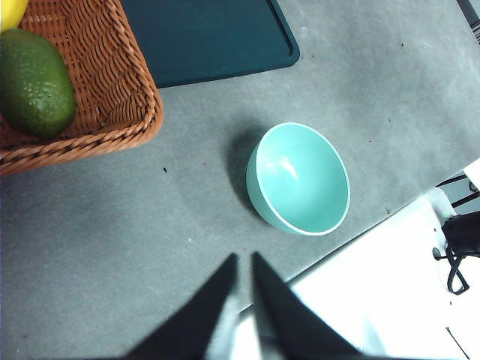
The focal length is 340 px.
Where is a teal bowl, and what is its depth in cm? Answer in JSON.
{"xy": [297, 178], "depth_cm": 40.5}
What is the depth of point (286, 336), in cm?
7.2
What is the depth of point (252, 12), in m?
0.464
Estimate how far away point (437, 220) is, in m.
0.531
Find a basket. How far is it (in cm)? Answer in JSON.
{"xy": [118, 116], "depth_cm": 29.3}
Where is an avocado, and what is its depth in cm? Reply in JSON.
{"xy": [37, 97], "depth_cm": 23.6}
